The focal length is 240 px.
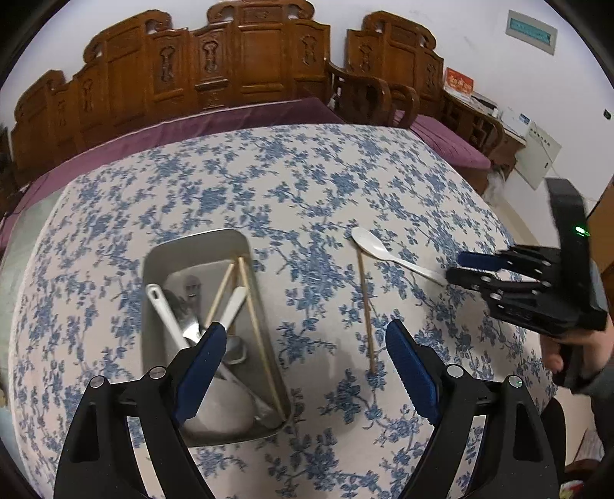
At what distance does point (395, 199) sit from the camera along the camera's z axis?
15.57 inches

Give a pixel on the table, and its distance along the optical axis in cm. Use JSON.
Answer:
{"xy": [307, 184], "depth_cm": 39.4}

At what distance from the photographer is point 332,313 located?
261 mm

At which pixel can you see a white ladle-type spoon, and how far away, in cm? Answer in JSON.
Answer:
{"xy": [165, 311], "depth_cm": 21.0}

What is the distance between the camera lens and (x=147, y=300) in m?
0.20

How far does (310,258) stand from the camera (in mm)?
303

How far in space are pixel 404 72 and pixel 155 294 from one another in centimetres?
158.4

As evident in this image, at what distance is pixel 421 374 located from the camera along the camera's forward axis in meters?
0.08

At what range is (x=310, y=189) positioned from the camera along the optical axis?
386 millimetres

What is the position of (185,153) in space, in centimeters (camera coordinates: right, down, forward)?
(-27.2, -24.2, 44.1)

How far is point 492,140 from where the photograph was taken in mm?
868

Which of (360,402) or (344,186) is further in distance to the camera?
(344,186)

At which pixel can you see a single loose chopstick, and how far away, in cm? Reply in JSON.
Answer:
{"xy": [366, 303], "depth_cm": 27.1}

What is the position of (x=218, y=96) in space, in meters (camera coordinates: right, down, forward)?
(-0.427, -0.798, 0.881)

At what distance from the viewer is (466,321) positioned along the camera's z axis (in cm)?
26.4

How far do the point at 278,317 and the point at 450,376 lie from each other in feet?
0.67

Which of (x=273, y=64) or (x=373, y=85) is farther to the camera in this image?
(x=273, y=64)

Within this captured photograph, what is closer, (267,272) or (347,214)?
(267,272)

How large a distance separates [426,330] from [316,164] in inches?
13.93

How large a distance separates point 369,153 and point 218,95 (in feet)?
2.91

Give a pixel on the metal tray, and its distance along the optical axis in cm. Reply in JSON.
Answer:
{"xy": [153, 261], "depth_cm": 22.7}

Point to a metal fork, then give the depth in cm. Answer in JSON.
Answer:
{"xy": [190, 318], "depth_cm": 22.3}
